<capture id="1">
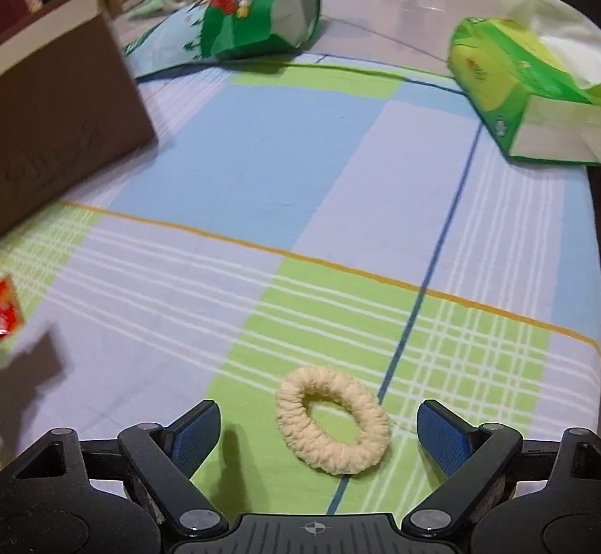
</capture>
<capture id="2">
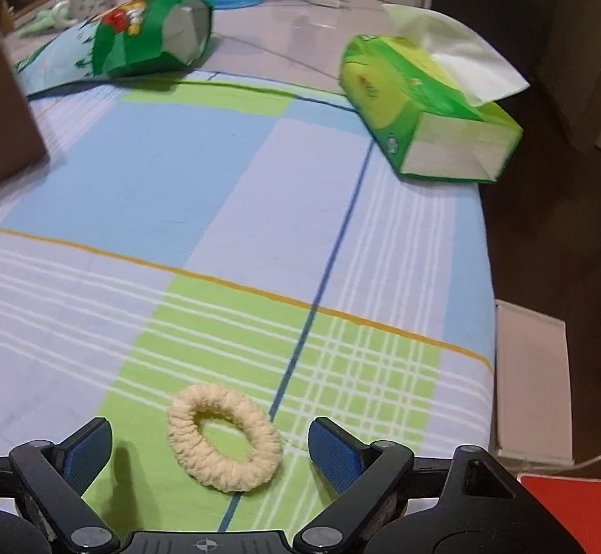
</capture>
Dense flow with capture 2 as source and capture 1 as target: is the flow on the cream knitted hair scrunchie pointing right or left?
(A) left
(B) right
(B) right
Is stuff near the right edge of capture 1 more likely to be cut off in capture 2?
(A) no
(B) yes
(A) no
